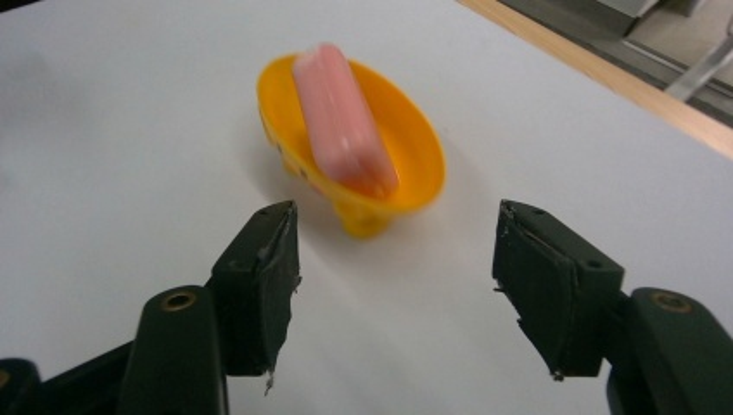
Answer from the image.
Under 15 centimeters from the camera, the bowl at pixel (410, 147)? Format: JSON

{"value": false}

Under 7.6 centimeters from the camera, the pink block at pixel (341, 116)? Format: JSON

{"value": false}

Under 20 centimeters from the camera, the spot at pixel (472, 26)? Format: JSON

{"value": false}

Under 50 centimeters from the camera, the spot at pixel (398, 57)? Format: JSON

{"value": true}

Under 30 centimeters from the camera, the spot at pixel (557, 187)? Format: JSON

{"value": true}

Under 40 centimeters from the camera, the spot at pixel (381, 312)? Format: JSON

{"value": true}

